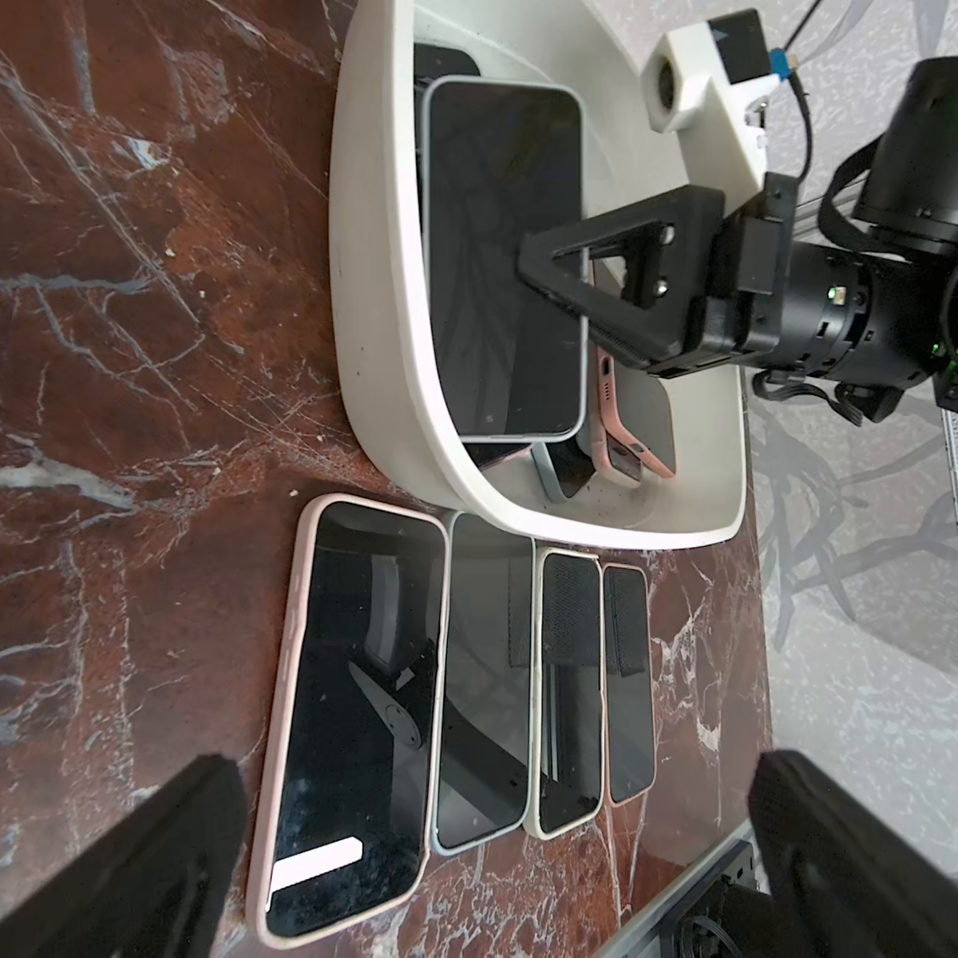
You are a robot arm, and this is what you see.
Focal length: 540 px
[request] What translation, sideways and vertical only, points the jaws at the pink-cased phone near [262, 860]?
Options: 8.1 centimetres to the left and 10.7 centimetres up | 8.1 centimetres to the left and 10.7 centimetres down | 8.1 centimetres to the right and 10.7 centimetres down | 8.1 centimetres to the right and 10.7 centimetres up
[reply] 8.1 centimetres to the left and 10.7 centimetres down
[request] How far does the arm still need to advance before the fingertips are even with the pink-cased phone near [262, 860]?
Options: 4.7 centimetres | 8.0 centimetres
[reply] 4.7 centimetres
